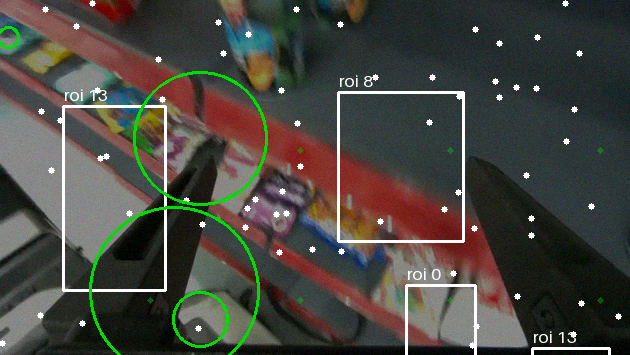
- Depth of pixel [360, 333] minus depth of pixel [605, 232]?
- 704 mm
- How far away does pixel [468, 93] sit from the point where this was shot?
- 300 mm
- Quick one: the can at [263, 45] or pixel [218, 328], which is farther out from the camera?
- Pixel [218, 328]
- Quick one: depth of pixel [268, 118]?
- 294 mm
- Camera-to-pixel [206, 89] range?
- 321 mm
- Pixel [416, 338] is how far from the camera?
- 579 mm
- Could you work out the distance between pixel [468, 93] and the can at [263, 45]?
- 190 mm
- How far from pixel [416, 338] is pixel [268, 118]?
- 497 mm
